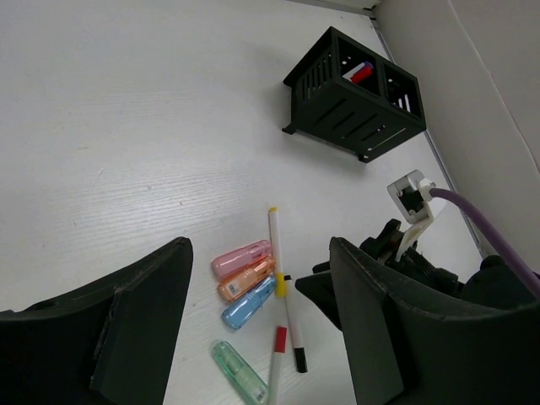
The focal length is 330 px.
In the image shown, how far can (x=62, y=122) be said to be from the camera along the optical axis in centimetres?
36.4

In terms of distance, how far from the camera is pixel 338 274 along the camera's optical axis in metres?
0.129

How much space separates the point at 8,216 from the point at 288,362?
34.5 cm

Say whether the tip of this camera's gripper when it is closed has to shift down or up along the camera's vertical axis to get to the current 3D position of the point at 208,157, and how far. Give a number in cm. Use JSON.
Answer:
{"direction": "up", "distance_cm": 8.4}

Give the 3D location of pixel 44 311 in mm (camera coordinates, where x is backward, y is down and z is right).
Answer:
(-66, 21, -46)

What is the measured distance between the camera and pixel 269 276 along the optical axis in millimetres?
431

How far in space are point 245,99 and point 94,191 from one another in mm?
265

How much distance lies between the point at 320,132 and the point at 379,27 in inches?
19.29

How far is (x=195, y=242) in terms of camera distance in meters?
0.400

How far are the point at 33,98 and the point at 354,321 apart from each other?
41.2cm

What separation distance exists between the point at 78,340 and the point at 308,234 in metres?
0.439

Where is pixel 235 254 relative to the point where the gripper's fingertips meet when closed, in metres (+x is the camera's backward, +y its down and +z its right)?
(-0.261, 0.042, -0.040)

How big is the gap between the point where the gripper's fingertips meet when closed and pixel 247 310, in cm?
26.9

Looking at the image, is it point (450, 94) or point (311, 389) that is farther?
point (450, 94)

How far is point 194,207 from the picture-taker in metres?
0.413

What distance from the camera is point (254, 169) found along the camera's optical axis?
479mm

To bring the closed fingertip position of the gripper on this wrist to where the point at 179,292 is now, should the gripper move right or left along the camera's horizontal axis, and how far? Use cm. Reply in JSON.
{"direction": "left", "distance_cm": 3.0}

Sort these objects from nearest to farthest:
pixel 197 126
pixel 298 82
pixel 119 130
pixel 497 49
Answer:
pixel 119 130 < pixel 197 126 < pixel 298 82 < pixel 497 49

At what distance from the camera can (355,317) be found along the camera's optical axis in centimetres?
10.4

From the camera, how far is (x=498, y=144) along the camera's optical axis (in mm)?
710

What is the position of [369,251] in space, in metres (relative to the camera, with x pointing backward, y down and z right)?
(-0.296, 0.040, 0.087)

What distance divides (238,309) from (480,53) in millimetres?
725

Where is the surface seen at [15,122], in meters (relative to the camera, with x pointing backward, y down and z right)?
(-0.340, -0.088, -0.268)

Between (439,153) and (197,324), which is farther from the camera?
(439,153)

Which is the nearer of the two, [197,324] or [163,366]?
[163,366]

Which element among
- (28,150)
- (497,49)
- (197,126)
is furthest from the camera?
(497,49)

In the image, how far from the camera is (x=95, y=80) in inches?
15.69
